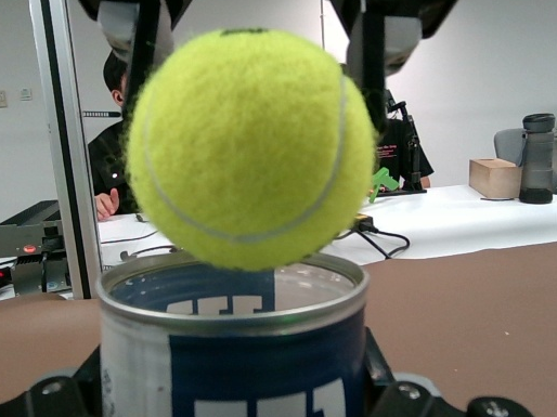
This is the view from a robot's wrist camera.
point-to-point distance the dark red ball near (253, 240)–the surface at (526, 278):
Not in this picture
